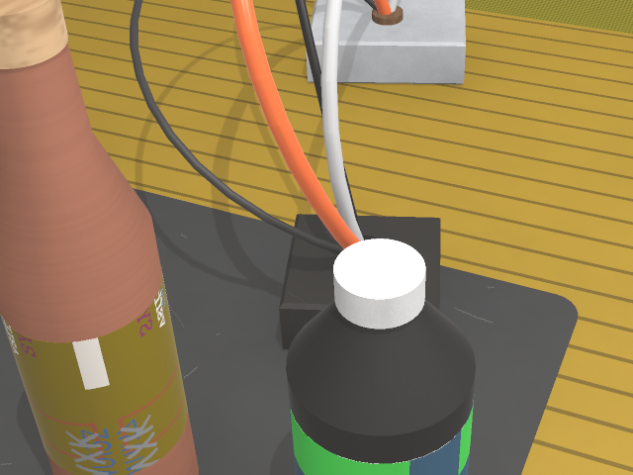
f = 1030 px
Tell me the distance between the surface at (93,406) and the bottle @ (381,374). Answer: The 3D distance between the surface at (93,406) and the bottle @ (381,374) comes to 112 mm.
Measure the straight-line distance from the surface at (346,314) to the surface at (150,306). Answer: distance from the surface at (346,314) to the surface at (150,306) is roughly 77 mm
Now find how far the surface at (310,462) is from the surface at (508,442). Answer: The straight-line distance between the surface at (508,442) and the surface at (310,462) is 128 mm.
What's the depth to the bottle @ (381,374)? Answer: The camera sees the bottle @ (381,374) at a depth of 334 mm.
